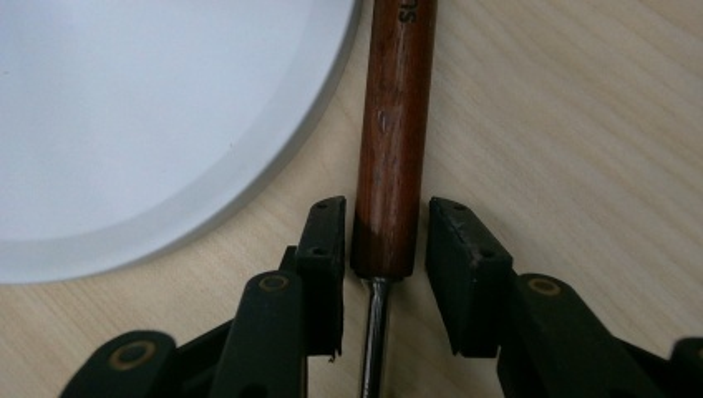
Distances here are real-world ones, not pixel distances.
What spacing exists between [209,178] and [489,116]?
0.090m

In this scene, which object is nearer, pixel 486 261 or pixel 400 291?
pixel 486 261

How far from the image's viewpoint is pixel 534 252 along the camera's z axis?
0.371 feet

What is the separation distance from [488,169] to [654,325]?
0.229ft

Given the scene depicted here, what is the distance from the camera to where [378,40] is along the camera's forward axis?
8.7cm

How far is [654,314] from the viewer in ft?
0.363

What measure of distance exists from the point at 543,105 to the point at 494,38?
0.087 ft

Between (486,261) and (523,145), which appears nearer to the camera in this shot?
(486,261)

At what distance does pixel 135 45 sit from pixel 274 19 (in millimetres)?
45

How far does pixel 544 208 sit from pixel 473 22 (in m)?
0.064

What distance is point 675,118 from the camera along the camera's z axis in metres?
0.112

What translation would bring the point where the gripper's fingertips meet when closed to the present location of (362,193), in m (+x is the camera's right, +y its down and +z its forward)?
(-0.006, -0.008, -0.024)

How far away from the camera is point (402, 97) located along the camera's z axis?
8.5 cm

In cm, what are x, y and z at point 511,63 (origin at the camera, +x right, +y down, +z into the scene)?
(5.2, -4.3, 11.6)

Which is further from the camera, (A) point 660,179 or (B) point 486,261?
(A) point 660,179

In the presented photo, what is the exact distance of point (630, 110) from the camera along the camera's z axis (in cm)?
11.3

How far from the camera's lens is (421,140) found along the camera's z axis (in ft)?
0.291

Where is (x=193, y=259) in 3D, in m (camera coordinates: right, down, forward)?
(-0.052, 0.020, 0.119)

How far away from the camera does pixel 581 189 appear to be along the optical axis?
0.113 m

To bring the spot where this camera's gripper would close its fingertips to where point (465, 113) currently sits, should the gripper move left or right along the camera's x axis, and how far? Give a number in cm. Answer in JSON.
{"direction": "right", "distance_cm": 2.8}

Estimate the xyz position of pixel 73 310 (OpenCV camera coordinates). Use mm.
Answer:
(-94, 38, 122)

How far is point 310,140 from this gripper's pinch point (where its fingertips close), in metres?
0.034

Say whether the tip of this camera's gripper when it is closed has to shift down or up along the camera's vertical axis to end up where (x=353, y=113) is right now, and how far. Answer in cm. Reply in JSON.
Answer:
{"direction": "up", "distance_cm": 3.4}

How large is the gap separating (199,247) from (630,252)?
13.8cm

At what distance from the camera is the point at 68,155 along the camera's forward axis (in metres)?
0.113
